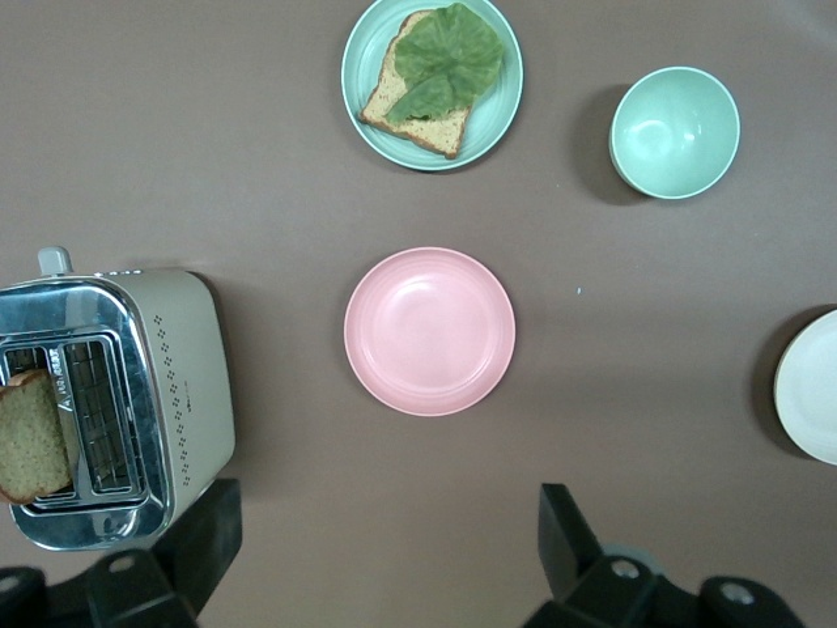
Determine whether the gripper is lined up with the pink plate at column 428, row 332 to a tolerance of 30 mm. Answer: Yes
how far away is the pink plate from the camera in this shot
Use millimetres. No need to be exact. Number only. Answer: 611
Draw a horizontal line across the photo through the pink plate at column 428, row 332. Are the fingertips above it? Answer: No
